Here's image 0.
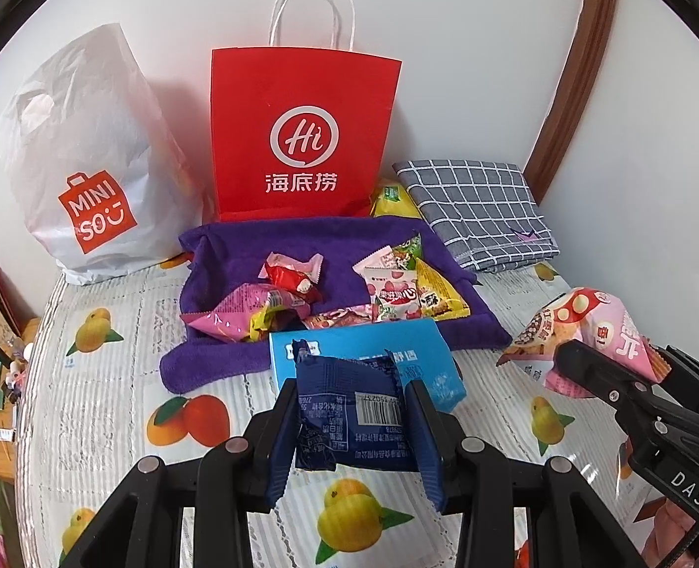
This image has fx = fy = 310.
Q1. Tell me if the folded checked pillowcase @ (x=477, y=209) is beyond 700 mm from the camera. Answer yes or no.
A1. no

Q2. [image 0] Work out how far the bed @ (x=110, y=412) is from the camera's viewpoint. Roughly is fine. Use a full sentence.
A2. The distance from the camera to the bed @ (x=110, y=412) comes out to 209 mm.

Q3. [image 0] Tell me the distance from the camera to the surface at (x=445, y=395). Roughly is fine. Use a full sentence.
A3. The camera is separated from the surface at (x=445, y=395) by 229 mm.

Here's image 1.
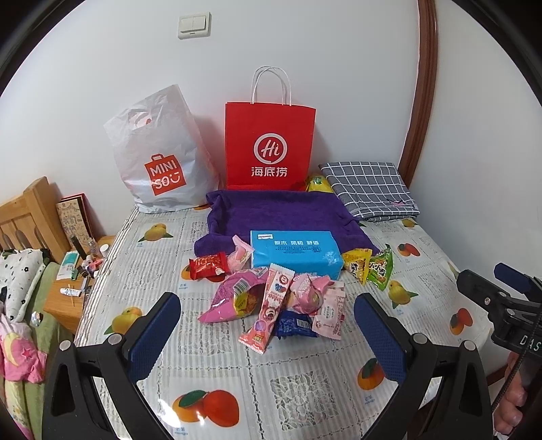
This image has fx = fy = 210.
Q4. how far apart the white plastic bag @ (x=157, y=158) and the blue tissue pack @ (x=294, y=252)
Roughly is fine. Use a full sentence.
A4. The blue tissue pack @ (x=294, y=252) lies at a distance from the white plastic bag @ (x=157, y=158) of about 379 mm.

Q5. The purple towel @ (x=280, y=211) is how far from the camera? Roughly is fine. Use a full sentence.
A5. The z-distance from the camera to the purple towel @ (x=280, y=211) is 546 mm.

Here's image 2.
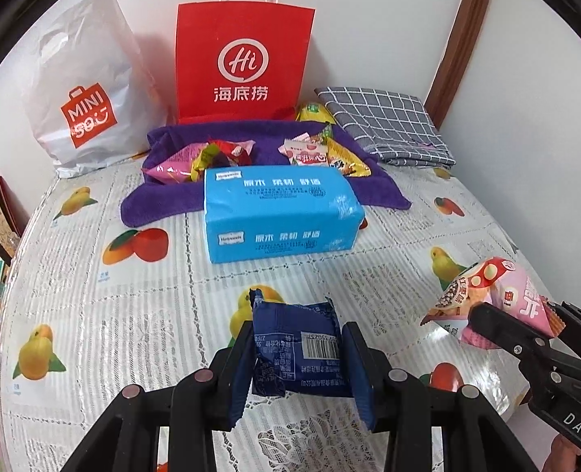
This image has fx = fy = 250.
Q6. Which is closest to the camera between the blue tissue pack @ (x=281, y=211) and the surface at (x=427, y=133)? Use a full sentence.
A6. In this photo, of the blue tissue pack @ (x=281, y=211) and the surface at (x=427, y=133), the one closer to the camera is the blue tissue pack @ (x=281, y=211).

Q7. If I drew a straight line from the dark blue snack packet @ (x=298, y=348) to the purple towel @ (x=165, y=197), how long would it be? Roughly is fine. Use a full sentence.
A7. The direct distance between the dark blue snack packet @ (x=298, y=348) and the purple towel @ (x=165, y=197) works out to 244 mm.

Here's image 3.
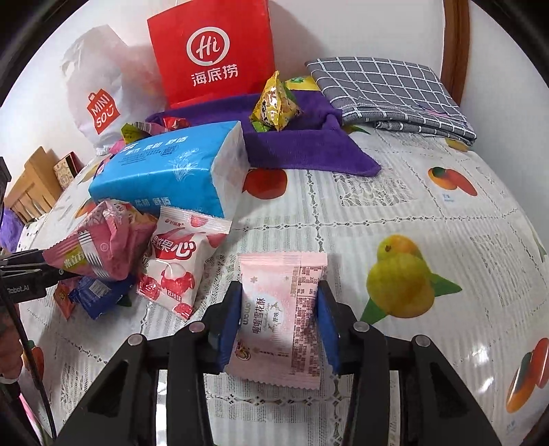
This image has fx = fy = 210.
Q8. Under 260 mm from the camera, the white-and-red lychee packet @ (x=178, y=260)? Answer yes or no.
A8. yes

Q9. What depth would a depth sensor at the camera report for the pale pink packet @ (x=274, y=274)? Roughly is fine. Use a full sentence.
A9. In camera coordinates, the pale pink packet @ (x=274, y=274) has a depth of 116 mm.

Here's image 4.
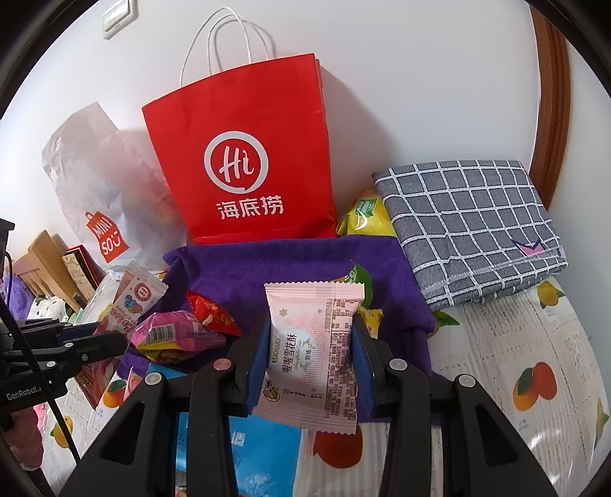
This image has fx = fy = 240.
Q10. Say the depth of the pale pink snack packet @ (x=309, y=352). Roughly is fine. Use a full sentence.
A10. Along the camera's viewing axis, the pale pink snack packet @ (x=309, y=352) is 105 mm out.

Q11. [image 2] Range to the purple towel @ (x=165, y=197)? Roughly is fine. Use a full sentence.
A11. The camera sees the purple towel @ (x=165, y=197) at a depth of 265 mm.

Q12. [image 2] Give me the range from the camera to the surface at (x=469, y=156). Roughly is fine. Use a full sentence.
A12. The photo places the surface at (x=469, y=156) at a depth of 572 mm.

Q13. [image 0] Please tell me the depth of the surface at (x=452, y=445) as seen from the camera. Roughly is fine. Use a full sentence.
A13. The distance from the camera to the surface at (x=452, y=445) is 75 mm.

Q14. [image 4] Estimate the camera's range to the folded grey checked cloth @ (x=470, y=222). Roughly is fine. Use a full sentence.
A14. The photo places the folded grey checked cloth @ (x=470, y=222) at a depth of 291 mm.

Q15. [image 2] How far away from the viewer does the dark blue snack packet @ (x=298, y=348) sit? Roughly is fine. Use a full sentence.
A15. Along the camera's viewing axis, the dark blue snack packet @ (x=298, y=348) is 96 mm out.

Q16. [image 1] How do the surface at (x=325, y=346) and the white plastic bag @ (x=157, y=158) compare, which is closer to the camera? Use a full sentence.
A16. Measured from the camera, the closer of the surface at (x=325, y=346) and the white plastic bag @ (x=157, y=158) is the surface at (x=325, y=346).

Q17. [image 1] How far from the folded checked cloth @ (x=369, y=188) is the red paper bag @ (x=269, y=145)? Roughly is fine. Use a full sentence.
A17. The actual distance between the red paper bag @ (x=269, y=145) and the folded checked cloth @ (x=369, y=188) is close to 364 mm.

